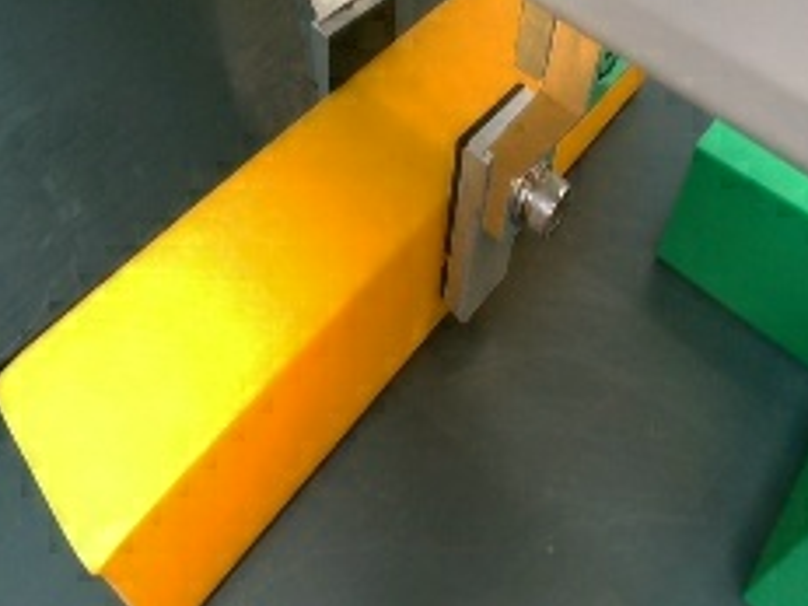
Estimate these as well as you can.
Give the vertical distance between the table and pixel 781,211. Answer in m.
About 0.027 meters.

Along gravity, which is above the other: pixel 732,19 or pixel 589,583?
Pixel 732,19.

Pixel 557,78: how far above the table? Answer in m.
About 0.059 meters.

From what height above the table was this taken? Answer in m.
About 0.119 meters.

